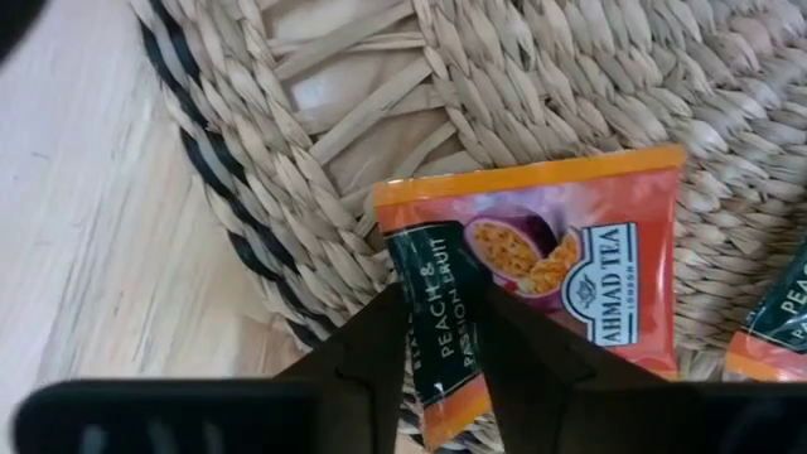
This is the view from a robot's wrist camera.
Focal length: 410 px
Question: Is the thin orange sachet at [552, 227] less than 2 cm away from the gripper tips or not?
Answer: No.

